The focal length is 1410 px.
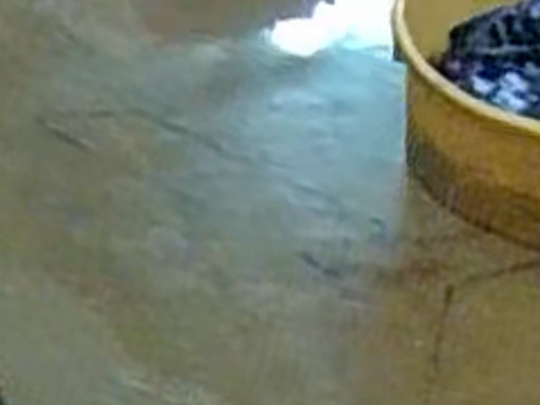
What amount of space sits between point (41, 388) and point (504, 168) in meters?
0.163

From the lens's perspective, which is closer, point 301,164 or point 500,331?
point 500,331

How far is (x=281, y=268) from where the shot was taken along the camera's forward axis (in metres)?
0.485

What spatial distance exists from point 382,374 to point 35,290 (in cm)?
12.4

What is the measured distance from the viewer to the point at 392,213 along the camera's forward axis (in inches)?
19.67

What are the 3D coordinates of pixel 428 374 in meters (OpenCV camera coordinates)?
(0.050, 0.054, 0.446)

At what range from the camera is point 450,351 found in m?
0.453

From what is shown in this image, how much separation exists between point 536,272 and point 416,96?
73mm

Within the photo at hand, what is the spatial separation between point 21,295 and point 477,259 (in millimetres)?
154

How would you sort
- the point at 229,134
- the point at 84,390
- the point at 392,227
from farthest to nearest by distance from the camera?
1. the point at 229,134
2. the point at 392,227
3. the point at 84,390

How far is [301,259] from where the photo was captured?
48.9cm

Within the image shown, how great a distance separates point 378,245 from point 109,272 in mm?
92

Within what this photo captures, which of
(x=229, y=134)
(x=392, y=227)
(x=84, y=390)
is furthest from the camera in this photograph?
(x=229, y=134)

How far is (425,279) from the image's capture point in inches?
18.84

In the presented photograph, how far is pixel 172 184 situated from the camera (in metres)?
0.525

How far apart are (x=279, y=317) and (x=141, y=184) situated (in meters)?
0.086

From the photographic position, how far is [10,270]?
497 millimetres

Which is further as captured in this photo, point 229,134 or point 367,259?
point 229,134

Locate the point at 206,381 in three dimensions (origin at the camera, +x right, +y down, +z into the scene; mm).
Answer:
(-19, 55, 447)

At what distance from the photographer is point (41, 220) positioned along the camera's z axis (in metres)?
0.515

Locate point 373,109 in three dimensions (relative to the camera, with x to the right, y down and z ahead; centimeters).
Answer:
(4.0, -3.6, 54.4)

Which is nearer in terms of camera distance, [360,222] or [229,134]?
[360,222]

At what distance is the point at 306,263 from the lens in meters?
0.488
